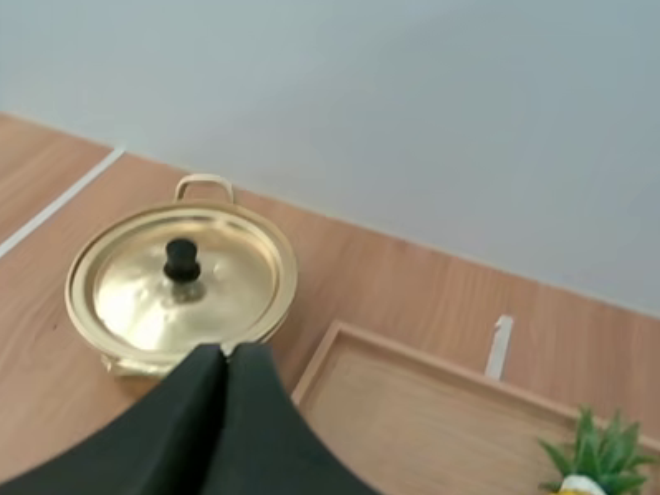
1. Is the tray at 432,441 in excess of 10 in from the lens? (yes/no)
Yes.
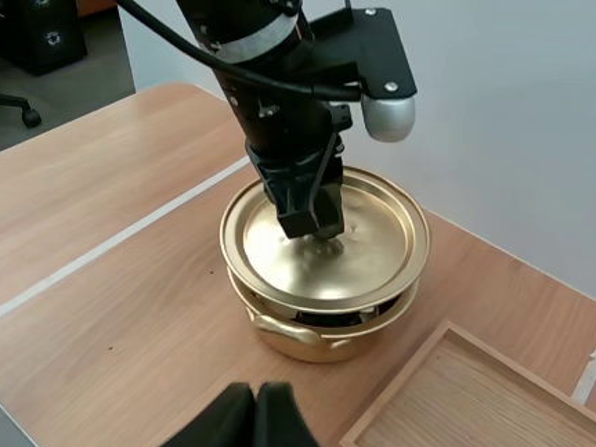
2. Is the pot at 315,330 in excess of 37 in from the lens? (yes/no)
No.
